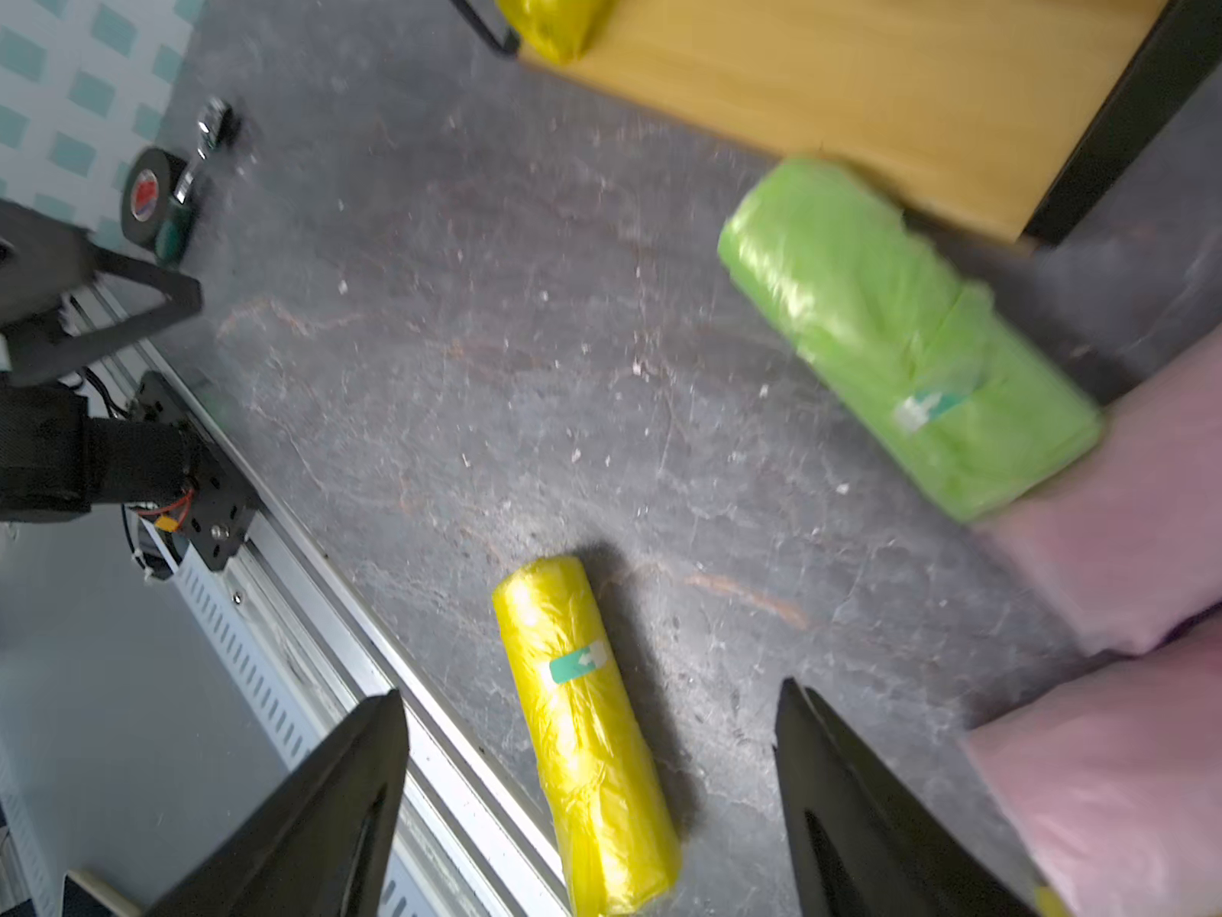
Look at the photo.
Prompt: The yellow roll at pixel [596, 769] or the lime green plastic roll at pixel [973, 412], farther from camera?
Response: yellow roll

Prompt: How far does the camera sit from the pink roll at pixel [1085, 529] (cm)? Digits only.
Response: 15.7

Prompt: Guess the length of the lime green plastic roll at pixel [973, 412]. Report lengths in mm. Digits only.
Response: 140

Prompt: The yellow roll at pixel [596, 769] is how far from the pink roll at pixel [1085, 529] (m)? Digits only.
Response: 0.194

